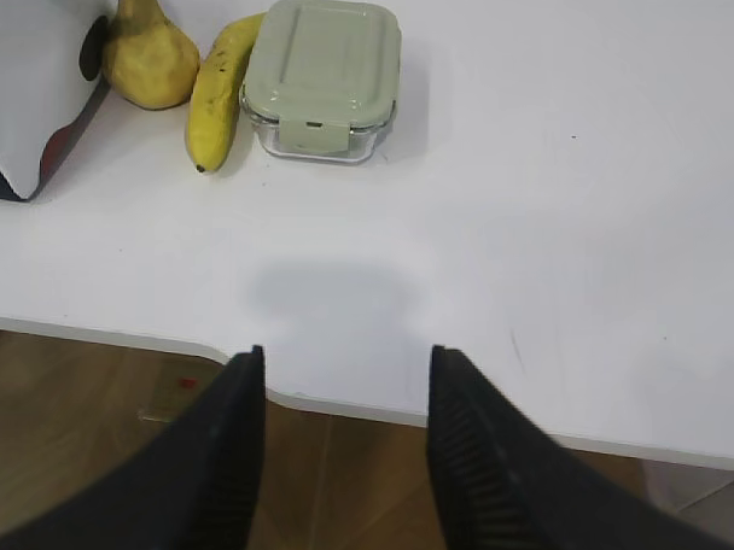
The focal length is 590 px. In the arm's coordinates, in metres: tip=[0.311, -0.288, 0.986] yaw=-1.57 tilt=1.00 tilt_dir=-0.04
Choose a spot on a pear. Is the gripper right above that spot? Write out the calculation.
Pear: pixel (150, 56)
Spot straight below the gripper: (312, 540)
Offset right in the image ~ -0.119 m
Offset up in the image ~ 0.309 m
Image right, in the arm's axes = (cos(yaw), sin(yaw)) = (cos(-1.57), sin(-1.57)) = (0.001, -1.000)
Image up, in the arm's axes = (-sin(yaw), cos(yaw)) = (1.000, 0.001)
Move = offset right * image right + offset up * image up = -0.119 * (0.001, -1.000) + 0.309 * (1.000, 0.001) = (0.309, 0.119) m
New position = tip + move = (0.311, -0.288) + (0.309, 0.119) = (0.620, -0.169) m
Length of the move = sqrt(0.309**2 + 0.119**2) = 0.331 m
Lined up (within 0.02 m)? 0.331 >= 0.02, so no
